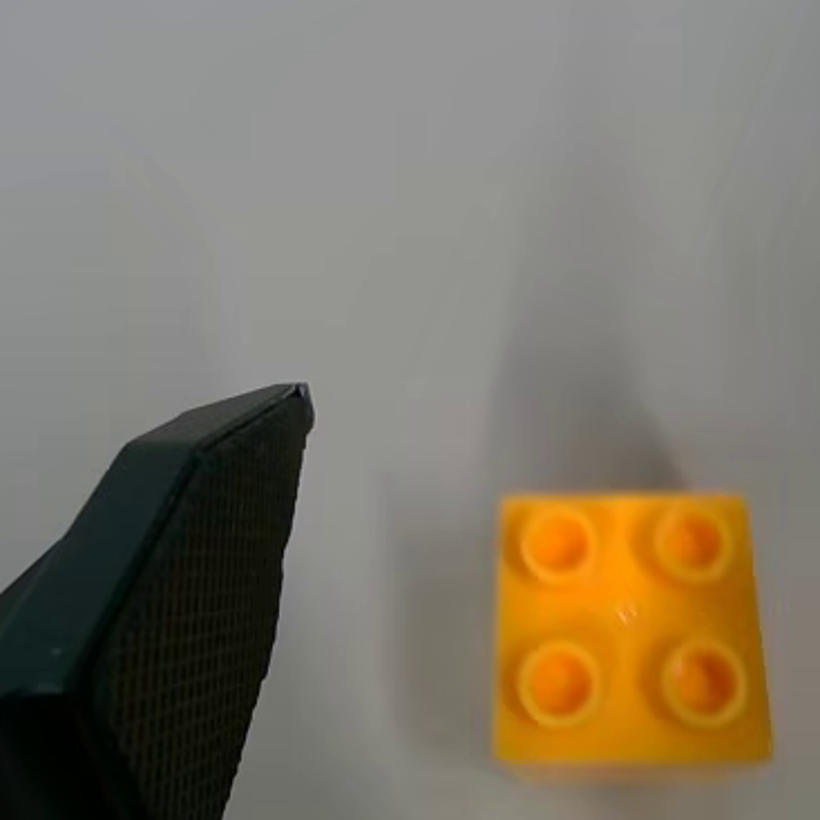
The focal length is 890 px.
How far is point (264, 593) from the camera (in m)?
0.083
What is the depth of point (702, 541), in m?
0.120
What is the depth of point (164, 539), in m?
0.065
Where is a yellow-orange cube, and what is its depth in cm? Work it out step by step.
Pixel: (631, 631)
Edge pixels: (632, 492), (632, 771)
Size in pixels = 771 − 492 = 279 px
True size ≈ 3.6 cm
Depth = focal length × true size / size in pixels = 890 × 3.6 / 279 = 11.5 cm
